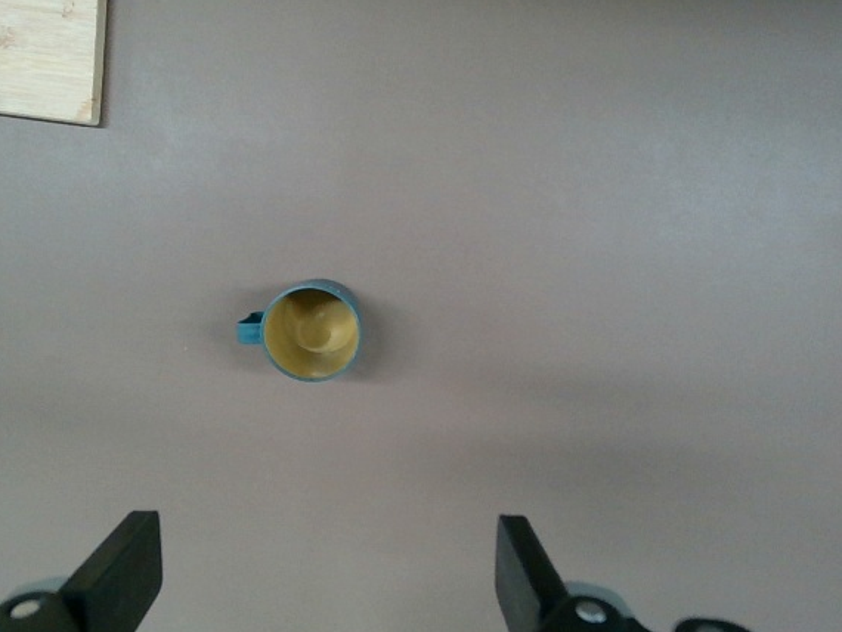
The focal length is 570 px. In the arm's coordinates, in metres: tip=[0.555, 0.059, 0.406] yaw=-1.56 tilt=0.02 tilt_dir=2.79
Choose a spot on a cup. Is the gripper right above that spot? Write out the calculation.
Cup: pixel (307, 330)
Spot straight below the gripper: (359, 336)
Offset right in the picture ~ -0.053 m
Offset up in the picture ~ -0.004 m
Picture right, in the arm's axes = (cos(yaw), sin(yaw)) = (cos(-1.56), sin(-1.56)) = (0.011, -1.000)
Picture up, in the arm's axes = (-sin(yaw), cos(yaw)) = (1.000, 0.011)
Move = offset right * picture right + offset up * picture up = -0.053 * (0.011, -1.000) + (-0.004) * (1.000, 0.011) = (-0.005, 0.053) m
New position = tip + move = (0.555, 0.059) + (-0.005, 0.053) = (0.550, 0.112) m
Distance to move = sqrt((-0.005)**2 + 0.053**2) = 0.053 m
Lined up (within 0.02 m)? 0.053 >= 0.02, so no
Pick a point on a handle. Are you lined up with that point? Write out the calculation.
Handle: pixel (248, 327)
Spot straight below the gripper: (359, 336)
Offset right in the picture ~ -0.094 m
Offset up in the picture ~ 0.011 m
Picture right, in the arm's axes = (cos(yaw), sin(yaw)) = (cos(-1.56), sin(-1.56)) = (0.011, -1.000)
Picture up, in the arm's axes = (-sin(yaw), cos(yaw)) = (1.000, 0.011)
Move = offset right * picture right + offset up * picture up = -0.094 * (0.011, -1.000) + 0.011 * (1.000, 0.011) = (0.010, 0.094) m
New position = tip + move = (0.555, 0.059) + (0.010, 0.094) = (0.565, 0.153) m
Distance to move = sqrt(0.010**2 + 0.094**2) = 0.095 m
Lined up (within 0.02 m)? 0.095 >= 0.02, so no
